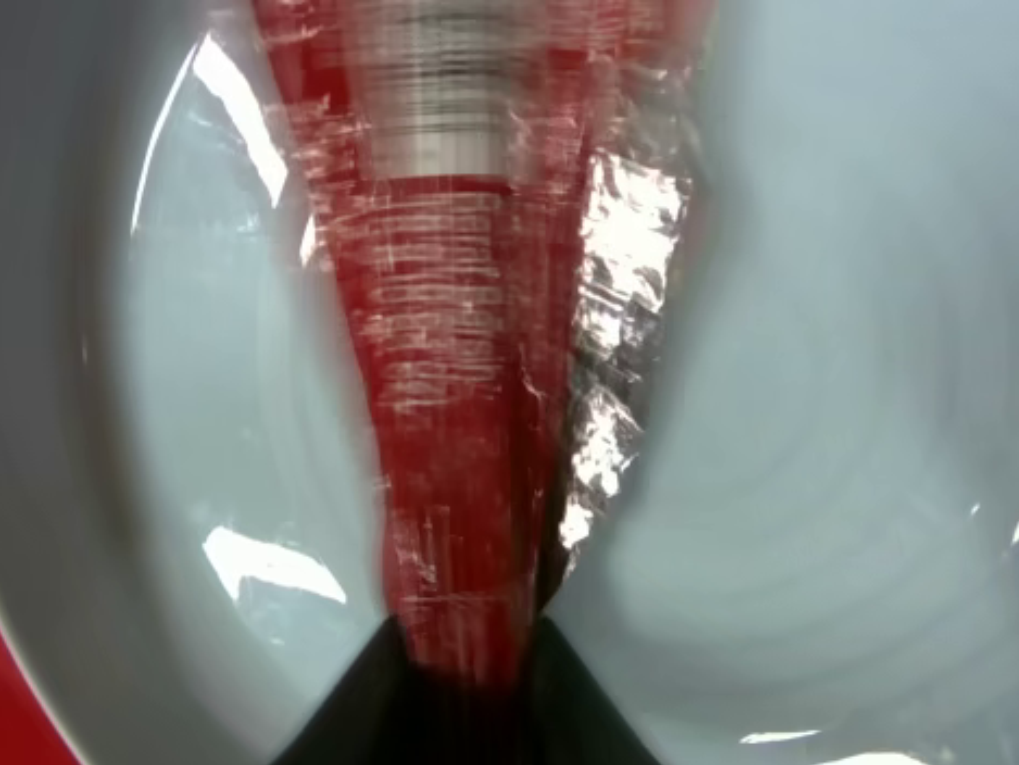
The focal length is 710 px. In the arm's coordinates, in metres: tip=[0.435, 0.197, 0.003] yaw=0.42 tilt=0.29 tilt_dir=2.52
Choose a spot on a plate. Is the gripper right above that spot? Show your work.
Plate: at (863, 605)
Where the gripper would land: (467, 648)
Error right in the picture ~ 0.052 m
Error up in the picture ~ 0.006 m
Picture right, in the arm's axes = (cos(yaw), sin(yaw)) = (cos(0.42), sin(0.42)) = (0.913, 0.408)
Picture up, in the arm's axes = (-sin(yaw), cos(yaw)) = (-0.408, 0.913)
Move = error right * picture right + error up * picture up = 0.052 * (0.913, 0.408) + 0.006 * (-0.408, 0.913) = (0.045, 0.027) m
New position = tip + move = (0.435, 0.197) + (0.045, 0.027) = (0.480, 0.224) m
Distance to move = sqrt(0.045**2 + 0.027**2) = 0.052 m
Lined up (within 0.02 m)? 0.052 >= 0.02, so no
